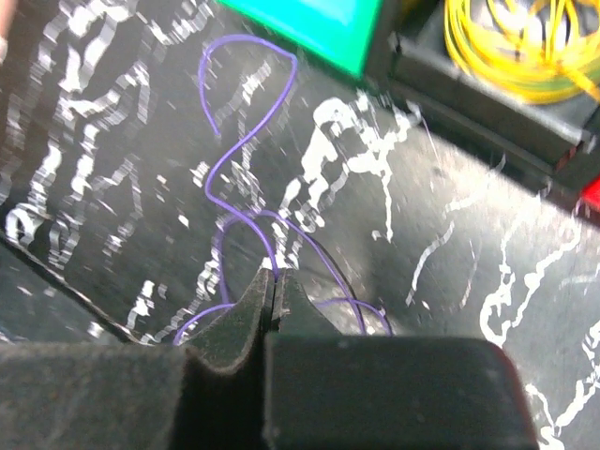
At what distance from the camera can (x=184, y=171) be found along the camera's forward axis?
0.284m

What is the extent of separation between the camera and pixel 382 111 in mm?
243

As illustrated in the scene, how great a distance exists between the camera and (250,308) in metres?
0.100

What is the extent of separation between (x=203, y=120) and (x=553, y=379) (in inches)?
10.32

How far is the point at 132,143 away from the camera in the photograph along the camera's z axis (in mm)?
297

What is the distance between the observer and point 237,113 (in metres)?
0.272

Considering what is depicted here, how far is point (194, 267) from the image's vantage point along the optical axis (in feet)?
0.925

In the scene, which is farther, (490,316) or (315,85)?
(315,85)

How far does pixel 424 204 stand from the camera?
236mm

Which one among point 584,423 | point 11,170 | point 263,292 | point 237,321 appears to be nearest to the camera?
point 237,321

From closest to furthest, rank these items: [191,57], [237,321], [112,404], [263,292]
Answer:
1. [112,404]
2. [237,321]
3. [263,292]
4. [191,57]

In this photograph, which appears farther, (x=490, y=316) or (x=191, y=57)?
(x=191, y=57)

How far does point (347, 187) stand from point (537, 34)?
0.128 m

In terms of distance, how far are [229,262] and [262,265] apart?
24 millimetres

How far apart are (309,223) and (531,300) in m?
0.132

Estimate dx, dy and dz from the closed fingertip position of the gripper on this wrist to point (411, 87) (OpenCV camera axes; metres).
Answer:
(0.064, -0.088, 0.056)

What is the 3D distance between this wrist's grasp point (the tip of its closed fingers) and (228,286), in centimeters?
13.3

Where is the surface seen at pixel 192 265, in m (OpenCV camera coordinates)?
(-0.075, 0.028, 0.282)

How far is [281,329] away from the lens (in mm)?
86

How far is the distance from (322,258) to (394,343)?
221 millimetres

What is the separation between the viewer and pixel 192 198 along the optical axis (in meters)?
0.282

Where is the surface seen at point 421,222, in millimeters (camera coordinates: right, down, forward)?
(70, -1, 236)

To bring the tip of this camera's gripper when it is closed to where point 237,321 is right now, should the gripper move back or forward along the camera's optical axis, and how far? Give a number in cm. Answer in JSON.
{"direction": "back", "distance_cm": 5.7}

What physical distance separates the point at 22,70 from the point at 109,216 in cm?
14.8

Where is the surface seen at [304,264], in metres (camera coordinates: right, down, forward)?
(0.003, 0.025, 0.258)

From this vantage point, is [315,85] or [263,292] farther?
[315,85]

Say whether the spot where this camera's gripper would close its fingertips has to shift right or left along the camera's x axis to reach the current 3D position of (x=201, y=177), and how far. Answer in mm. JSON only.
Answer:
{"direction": "left", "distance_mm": 60}
